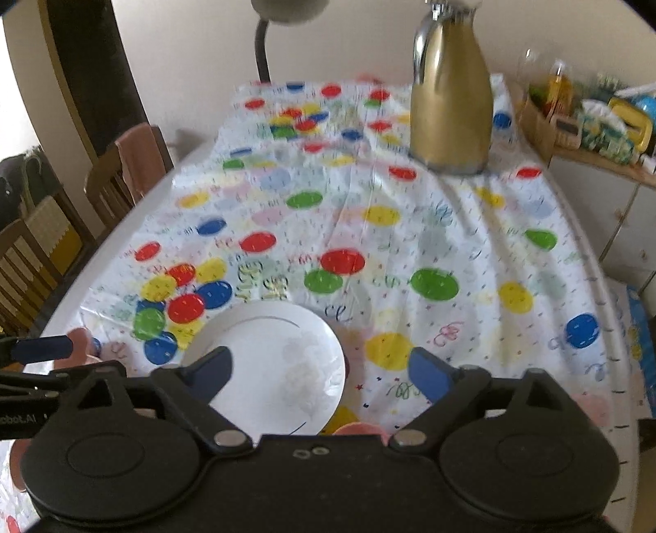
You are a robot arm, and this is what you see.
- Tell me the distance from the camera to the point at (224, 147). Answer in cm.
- I'd say 59.8 centimetres.
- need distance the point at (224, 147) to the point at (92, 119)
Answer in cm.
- approx 259.9 centimetres
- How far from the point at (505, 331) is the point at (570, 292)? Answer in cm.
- Straight line: 11.0 centimetres.
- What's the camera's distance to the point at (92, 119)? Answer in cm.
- Roughly 192.1 centimetres from the viewpoint.
